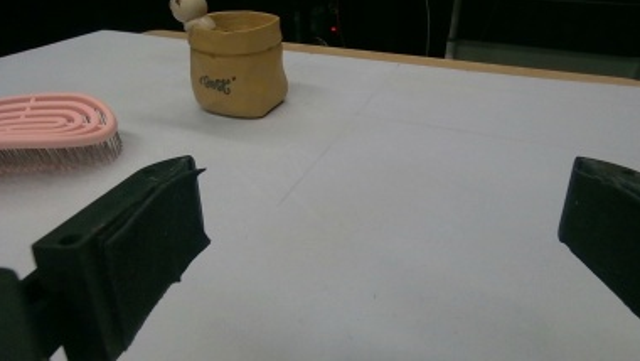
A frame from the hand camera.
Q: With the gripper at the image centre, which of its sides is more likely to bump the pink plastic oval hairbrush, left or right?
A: Left
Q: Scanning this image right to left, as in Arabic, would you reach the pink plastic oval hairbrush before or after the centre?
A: After
